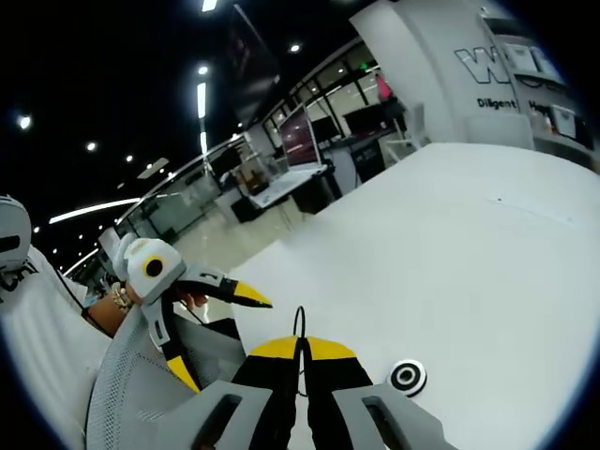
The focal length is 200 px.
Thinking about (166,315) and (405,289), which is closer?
(166,315)

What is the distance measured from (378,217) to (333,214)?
0.500 ft

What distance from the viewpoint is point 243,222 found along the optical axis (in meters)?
3.647

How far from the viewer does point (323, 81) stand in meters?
2.944

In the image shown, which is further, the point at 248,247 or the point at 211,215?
the point at 211,215

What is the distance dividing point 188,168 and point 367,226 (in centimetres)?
530.9

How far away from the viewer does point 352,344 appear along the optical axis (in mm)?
223

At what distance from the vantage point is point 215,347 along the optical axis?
261mm

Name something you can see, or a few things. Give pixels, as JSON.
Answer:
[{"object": "ring", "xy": [300, 324]}]

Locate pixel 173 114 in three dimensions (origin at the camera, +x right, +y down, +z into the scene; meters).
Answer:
(-2.136, -2.045, 2.293)

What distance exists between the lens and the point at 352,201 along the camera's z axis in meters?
0.597

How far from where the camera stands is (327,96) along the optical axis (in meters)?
3.133

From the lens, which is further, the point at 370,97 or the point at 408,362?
the point at 370,97

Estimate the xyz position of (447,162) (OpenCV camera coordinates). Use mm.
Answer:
(528, -275, 542)

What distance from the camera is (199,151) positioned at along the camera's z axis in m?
4.382

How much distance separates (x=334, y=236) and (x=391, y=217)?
0.144 m

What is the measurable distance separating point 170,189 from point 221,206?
2.079 metres

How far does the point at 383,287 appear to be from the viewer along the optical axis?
279 millimetres
